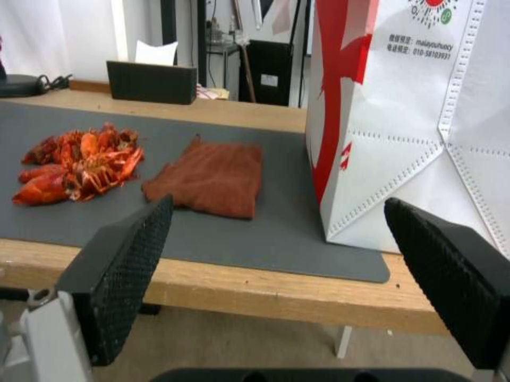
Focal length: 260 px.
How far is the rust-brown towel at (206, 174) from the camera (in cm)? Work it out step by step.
Actual size ≈ 14.4 cm
Endpoints: (163, 167), (260, 184)
Size in the image = √((260 - 163)² + (184 - 167)²) = 98 px
Distance = focal length · actual size / size in the image = 260 · 14.4 / 98 = 38.2 cm
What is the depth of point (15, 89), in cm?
67.1
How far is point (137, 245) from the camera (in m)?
0.09
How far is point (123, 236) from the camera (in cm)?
8.7
